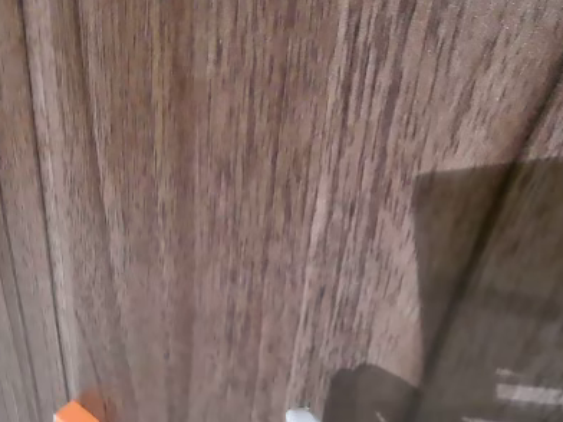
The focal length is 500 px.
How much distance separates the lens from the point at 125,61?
0.441 ft

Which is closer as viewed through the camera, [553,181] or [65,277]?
[553,181]

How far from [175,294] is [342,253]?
6.2cm

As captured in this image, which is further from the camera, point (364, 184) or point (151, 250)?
point (151, 250)

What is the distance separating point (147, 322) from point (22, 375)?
4.62 inches

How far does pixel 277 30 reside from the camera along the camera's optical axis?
11.0 cm

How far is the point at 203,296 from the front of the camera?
5.86 inches

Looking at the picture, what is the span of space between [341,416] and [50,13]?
0.142 meters

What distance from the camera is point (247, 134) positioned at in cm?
12.2

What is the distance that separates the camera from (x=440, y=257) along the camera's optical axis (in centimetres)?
10.8

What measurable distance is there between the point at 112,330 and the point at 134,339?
0.012 m

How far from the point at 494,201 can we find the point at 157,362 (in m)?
0.125

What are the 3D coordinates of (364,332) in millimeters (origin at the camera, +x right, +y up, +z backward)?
(20, -30, -124)

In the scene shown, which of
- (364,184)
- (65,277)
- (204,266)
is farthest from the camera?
(65,277)

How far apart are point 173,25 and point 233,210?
0.158 feet

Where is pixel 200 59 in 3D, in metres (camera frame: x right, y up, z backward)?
(-0.020, 0.037, -0.122)

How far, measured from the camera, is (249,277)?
137 mm

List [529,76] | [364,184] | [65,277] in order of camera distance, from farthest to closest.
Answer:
[65,277] > [364,184] > [529,76]

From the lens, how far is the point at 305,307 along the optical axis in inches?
5.14

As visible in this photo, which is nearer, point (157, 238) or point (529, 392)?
point (529, 392)

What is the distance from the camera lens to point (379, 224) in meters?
0.113

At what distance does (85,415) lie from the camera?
209 millimetres

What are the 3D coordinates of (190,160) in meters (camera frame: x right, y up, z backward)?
(-0.025, 0.014, -0.134)
